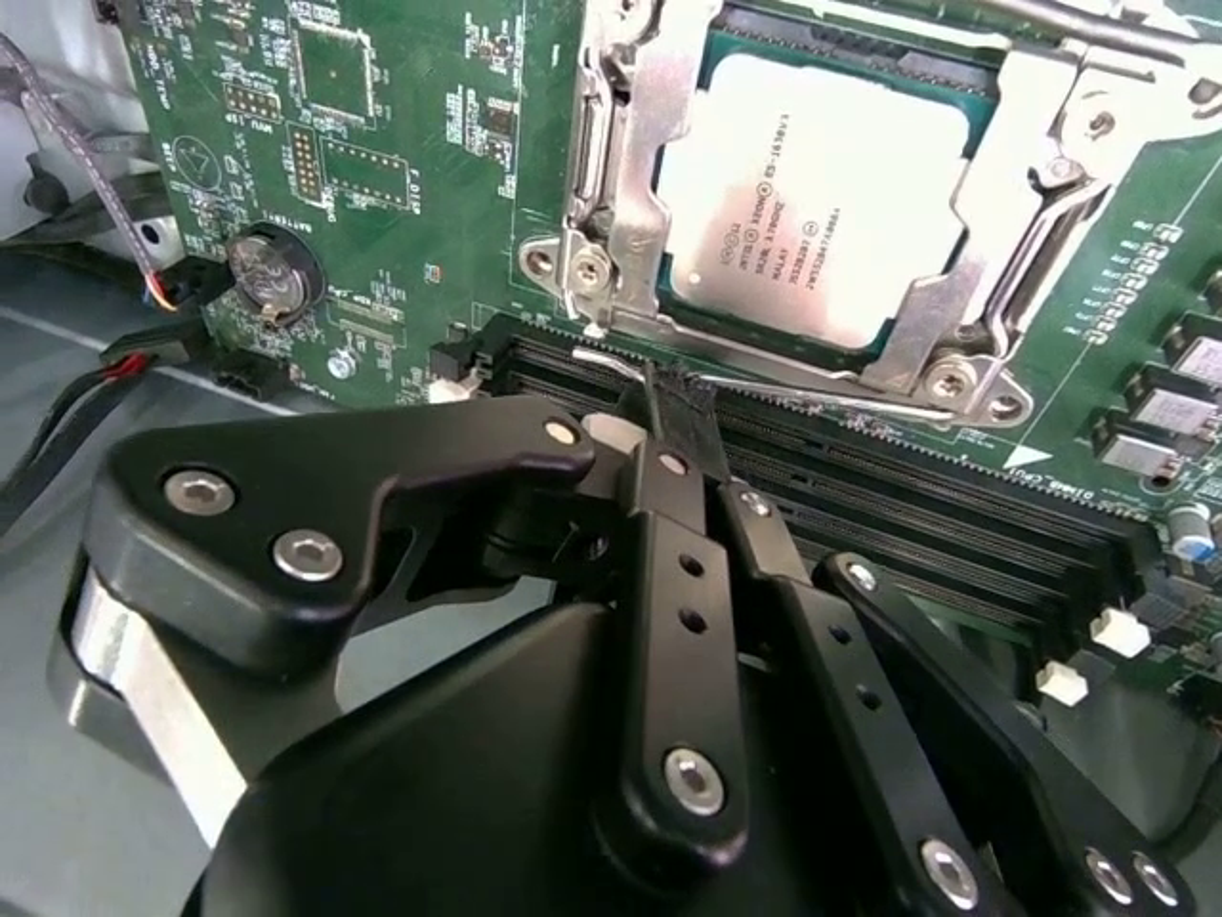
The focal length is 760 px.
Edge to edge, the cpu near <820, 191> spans 4.8 cm.
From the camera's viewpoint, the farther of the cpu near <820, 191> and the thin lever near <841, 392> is the thin lever.
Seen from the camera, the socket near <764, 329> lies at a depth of 14.4 cm.
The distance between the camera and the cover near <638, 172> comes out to 12.8 cm.
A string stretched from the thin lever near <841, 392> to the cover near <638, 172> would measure 5.8 cm.
